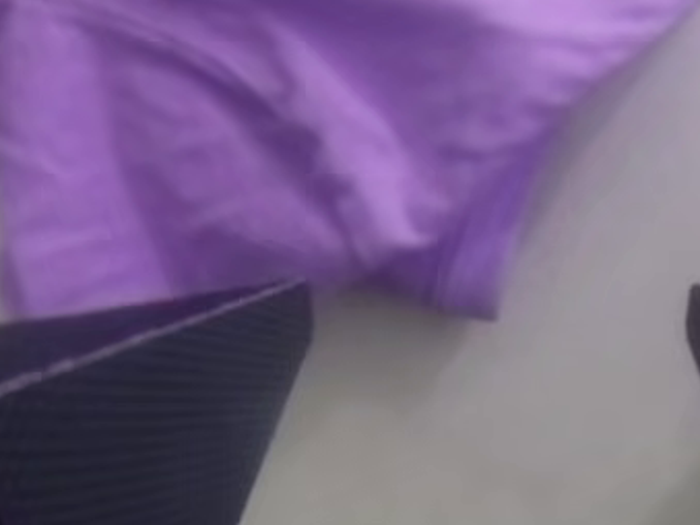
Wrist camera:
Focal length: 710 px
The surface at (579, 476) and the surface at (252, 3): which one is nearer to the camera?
surface at (252, 3)
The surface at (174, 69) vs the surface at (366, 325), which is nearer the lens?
surface at (174, 69)
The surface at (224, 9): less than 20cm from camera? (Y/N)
Y
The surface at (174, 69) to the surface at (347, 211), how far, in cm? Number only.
6.3
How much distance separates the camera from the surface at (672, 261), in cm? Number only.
18.1
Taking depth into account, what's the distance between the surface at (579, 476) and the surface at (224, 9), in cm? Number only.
16.7
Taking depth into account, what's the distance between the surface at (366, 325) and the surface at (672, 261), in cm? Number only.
9.1
